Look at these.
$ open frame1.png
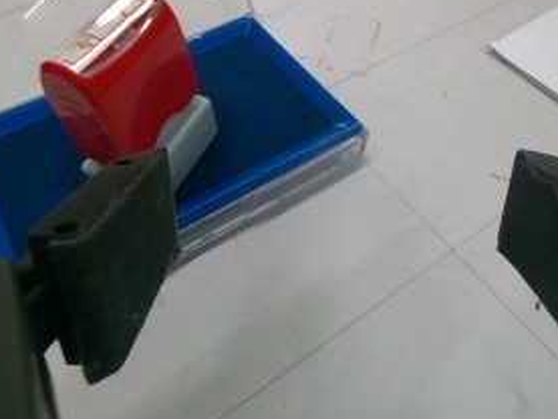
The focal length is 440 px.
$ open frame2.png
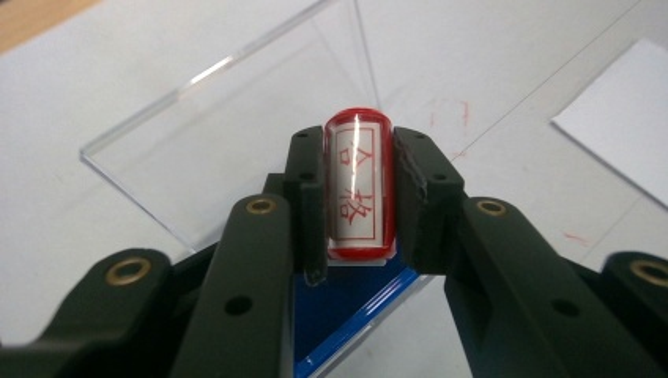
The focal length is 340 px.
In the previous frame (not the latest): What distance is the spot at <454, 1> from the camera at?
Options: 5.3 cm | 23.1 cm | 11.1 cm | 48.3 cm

23.1 cm

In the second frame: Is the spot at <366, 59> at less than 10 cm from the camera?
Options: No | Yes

No

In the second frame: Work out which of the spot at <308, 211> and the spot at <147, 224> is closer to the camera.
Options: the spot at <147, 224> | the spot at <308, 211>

the spot at <308, 211>

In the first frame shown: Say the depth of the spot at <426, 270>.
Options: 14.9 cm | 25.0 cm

14.9 cm

